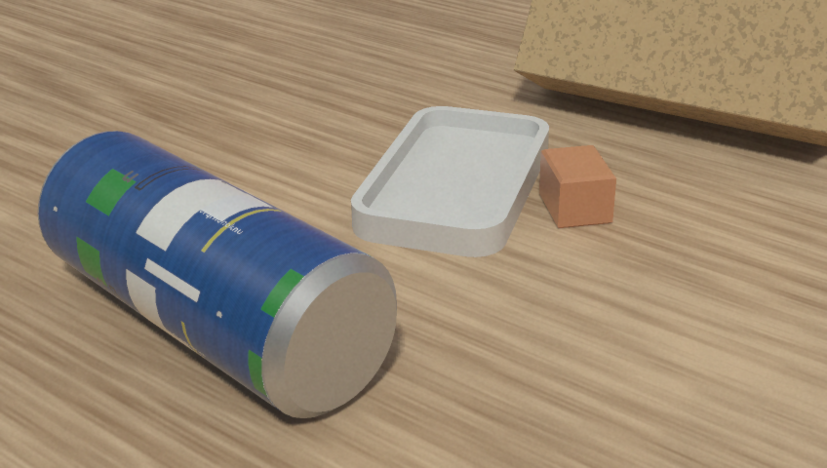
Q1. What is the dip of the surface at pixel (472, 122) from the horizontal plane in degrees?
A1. Roughly 90°.

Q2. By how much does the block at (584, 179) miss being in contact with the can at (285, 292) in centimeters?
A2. Roughly 10.4 centimetres.

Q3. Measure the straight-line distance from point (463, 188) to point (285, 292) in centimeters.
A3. Roughly 15.8 centimetres.

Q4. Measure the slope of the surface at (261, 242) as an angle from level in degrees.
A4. Roughly 12°.

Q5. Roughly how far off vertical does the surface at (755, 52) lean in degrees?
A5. Roughly 32°.

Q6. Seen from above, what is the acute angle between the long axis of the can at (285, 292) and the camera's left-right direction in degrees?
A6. Roughly 44°.

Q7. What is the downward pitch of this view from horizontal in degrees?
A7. Roughly 31°.

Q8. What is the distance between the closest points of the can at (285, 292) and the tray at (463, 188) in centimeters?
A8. Roughly 4.9 centimetres.

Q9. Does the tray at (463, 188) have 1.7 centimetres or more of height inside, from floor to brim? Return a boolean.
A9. False

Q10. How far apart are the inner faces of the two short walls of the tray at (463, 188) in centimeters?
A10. Roughly 9.7 centimetres.

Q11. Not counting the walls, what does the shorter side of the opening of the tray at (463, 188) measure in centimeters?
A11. Roughly 5.4 centimetres.

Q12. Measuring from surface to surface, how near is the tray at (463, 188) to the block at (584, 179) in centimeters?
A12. Roughly 0.4 centimetres.

